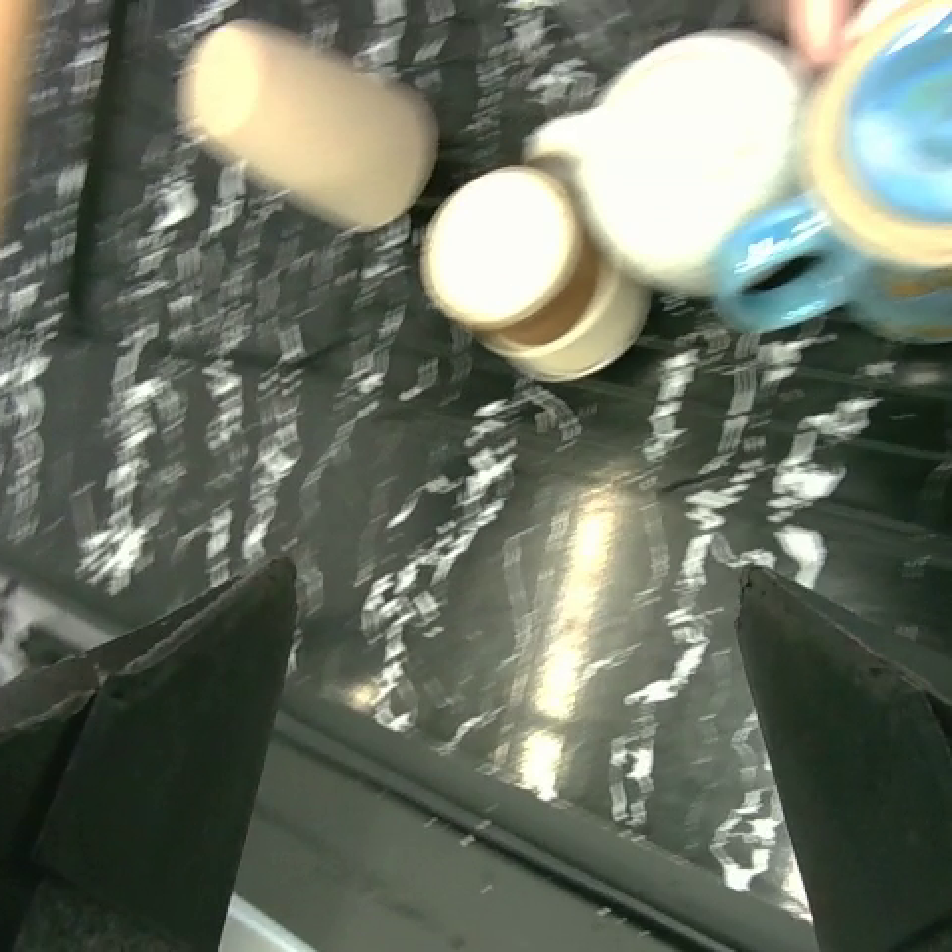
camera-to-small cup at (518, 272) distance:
12.4 inches
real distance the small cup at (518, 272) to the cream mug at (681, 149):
3.0 inches
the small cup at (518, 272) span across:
2.5 inches
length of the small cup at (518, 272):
4.2 inches
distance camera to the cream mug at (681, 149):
11.2 inches
